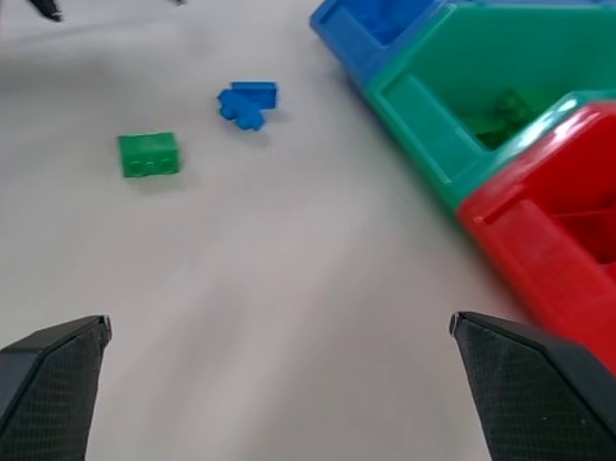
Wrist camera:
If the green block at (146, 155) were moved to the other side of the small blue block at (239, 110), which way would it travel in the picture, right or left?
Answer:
right
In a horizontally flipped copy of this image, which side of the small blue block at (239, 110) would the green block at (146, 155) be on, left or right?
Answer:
right
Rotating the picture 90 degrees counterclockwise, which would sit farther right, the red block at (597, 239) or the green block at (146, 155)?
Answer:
the red block
